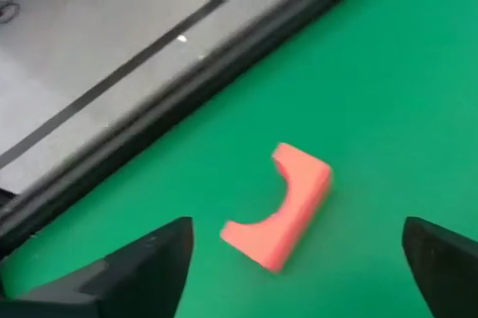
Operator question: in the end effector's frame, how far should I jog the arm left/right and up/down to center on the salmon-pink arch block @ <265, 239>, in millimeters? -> left: 12 mm, down: 23 mm
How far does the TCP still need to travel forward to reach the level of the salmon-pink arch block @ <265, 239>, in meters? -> 0.038 m
